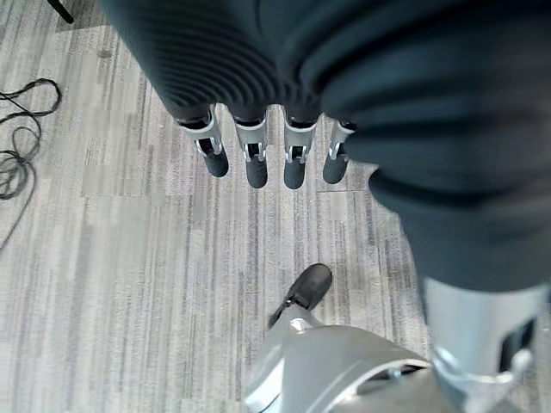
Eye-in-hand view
Which is further off, pixel column 0, row 191 or pixel column 443, row 252? Reply in plain English.
It would be pixel column 0, row 191.
Which is further off, pixel column 366, row 377 or pixel column 216, row 348? Reply in plain English.
It would be pixel column 216, row 348.
Which is further off, pixel column 278, row 92 or pixel column 15, row 103? Reply in plain English.
It would be pixel column 15, row 103.
How far from the camera would you say pixel column 377, row 311 is? Reply in plain English.
It's about 55.9 cm away.
